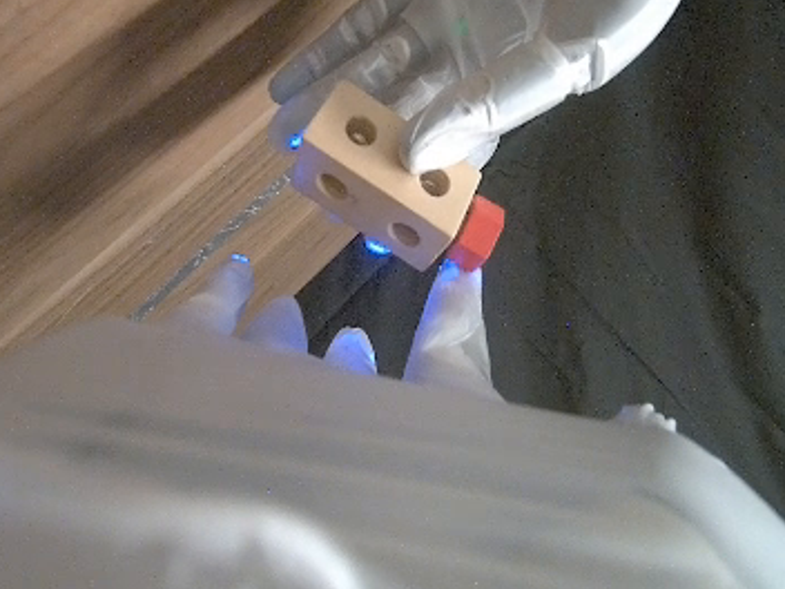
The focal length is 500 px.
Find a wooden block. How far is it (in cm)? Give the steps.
Pixel: (384, 177)
Opposite edges: (307, 125), (459, 231)
Apparent size = sqrt((459 - 307)^2 + (231 - 125)^2) = 185 px
True size: about 5.6 cm
Distance from the camera = focal length * true size / apparent size = 500 * 5.6 / 185 = 15.1 cm
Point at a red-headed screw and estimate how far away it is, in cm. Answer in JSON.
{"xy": [478, 230], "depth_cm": 16.0}
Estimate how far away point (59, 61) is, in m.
0.19
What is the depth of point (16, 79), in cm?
18.3
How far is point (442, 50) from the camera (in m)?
0.22
